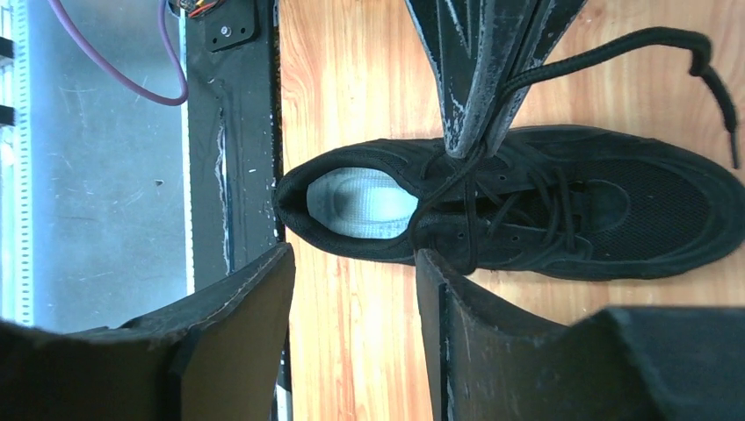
Question: If the robot's rightward approach in the camera view was meant to end in line with the black shoe at (603, 205), which error did it make, overshot or stopped short?
A. stopped short
B. overshot
Answer: A. stopped short

Question: Pushing the black shoe at (603, 205) from its right side in the image, would it travel toward the middle or the edge of the photo?
A. the middle
B. the edge
Answer: A. the middle

